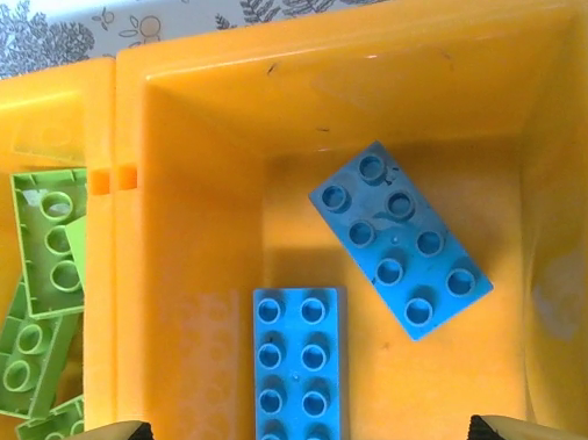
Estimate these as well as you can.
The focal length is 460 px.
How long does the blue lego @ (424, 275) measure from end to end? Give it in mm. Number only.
61

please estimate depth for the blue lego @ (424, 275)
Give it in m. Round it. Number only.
0.15

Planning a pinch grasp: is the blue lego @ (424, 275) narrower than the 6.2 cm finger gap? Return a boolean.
True

